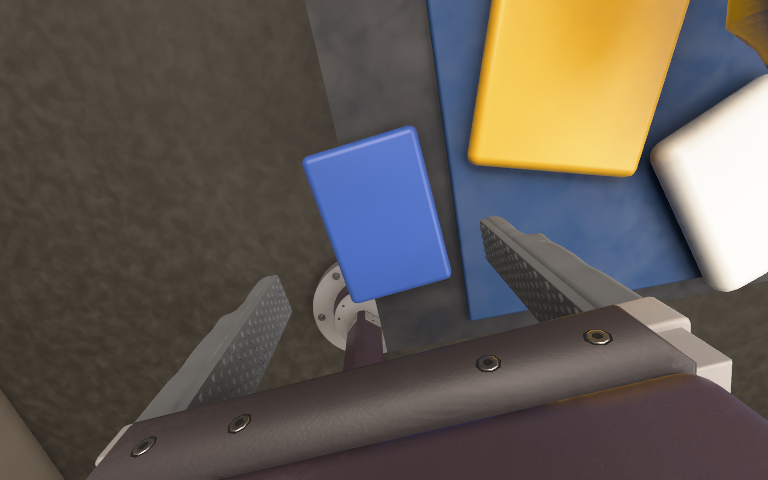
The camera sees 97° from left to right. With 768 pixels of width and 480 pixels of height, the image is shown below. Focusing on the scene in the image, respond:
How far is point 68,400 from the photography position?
123.7cm

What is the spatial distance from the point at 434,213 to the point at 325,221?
8.6 centimetres

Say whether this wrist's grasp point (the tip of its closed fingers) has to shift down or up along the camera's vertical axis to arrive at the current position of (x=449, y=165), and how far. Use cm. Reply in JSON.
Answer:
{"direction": "up", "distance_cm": 7.3}

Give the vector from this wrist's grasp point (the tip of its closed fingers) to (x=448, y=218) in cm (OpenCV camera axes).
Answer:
(5.4, -3.3, 9.8)

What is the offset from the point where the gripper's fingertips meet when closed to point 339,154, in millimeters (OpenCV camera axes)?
(-32, -78, 67)

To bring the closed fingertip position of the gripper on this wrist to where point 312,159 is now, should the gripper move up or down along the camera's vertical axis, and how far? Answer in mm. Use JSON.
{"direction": "up", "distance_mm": 75}

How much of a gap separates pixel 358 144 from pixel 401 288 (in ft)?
0.40

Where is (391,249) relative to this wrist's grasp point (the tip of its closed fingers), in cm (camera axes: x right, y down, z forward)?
(0.7, -0.7, 9.2)

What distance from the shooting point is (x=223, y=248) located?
1.07 m

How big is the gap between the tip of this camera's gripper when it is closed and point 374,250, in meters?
0.09

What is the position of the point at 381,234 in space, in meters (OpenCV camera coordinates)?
(-0.002, -0.004, 0.273)

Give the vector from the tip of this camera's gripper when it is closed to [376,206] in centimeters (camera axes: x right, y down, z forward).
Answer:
(-0.5, -4.1, 8.0)

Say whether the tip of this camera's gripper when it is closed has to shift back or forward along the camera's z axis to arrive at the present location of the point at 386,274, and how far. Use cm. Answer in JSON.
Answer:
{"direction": "forward", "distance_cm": 9.9}

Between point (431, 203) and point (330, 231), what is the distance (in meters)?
0.08

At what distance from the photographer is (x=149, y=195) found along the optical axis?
1010mm

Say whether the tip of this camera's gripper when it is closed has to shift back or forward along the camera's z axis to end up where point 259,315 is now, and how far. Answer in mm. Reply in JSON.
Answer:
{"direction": "back", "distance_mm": 33}

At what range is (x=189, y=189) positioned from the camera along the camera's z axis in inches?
39.70

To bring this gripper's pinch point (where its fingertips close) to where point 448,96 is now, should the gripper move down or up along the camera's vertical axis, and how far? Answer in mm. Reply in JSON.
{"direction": "up", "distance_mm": 119}

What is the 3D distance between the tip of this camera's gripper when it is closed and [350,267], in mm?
100

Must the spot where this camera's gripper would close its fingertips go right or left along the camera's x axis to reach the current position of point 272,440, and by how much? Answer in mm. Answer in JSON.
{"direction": "left", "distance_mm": 19}
